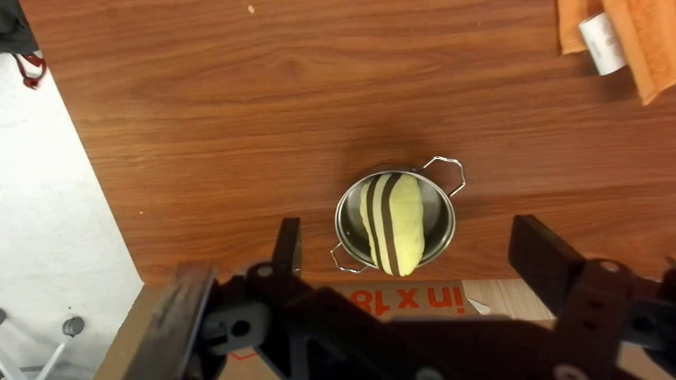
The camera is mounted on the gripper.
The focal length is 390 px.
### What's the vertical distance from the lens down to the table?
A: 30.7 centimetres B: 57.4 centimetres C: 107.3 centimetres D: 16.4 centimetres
A

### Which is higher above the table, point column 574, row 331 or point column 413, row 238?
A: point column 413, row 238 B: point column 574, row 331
B

